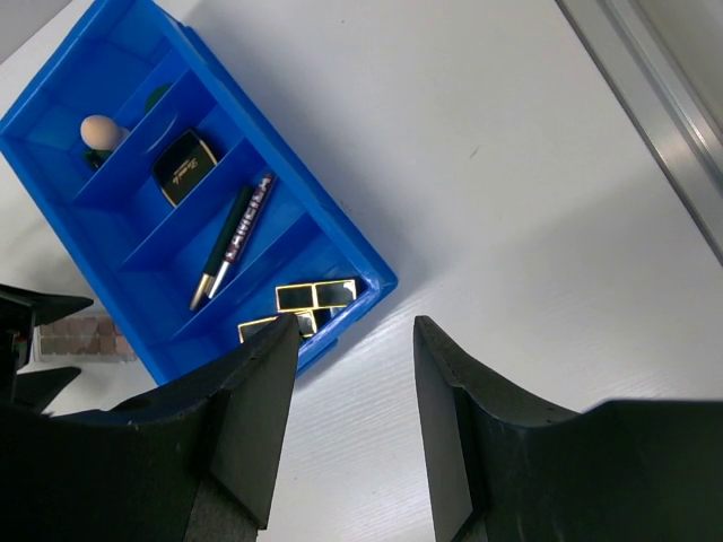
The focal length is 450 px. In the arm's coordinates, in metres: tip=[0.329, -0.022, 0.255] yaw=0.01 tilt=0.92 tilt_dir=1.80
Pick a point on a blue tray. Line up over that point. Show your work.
Blue tray: at (141, 248)
Where the gripper would land: (446, 294)
Offset right in the picture ≈ -0.256 m
Offset up in the picture ≈ 0.039 m
Picture right, in the arm's axes = (cos(yaw), sin(yaw)) = (cos(0.01), sin(0.01)) = (1.000, 0.010)
Picture up, in the arm's axes = (-sin(yaw), cos(yaw)) = (-0.010, 1.000)
Move = offset right × picture right + offset up × picture up = -0.256 × (1.000, 0.010) + 0.039 × (-0.010, 1.000) = (-0.256, 0.036) m
Target = tip + move = (0.329, -0.022) + (-0.256, 0.036) = (0.073, 0.014) m
Distance to move = √((-0.256)² + 0.036²) = 0.259 m
Lined up before the move (within 0.02 m)? 0.259 ≥ 0.02, so no
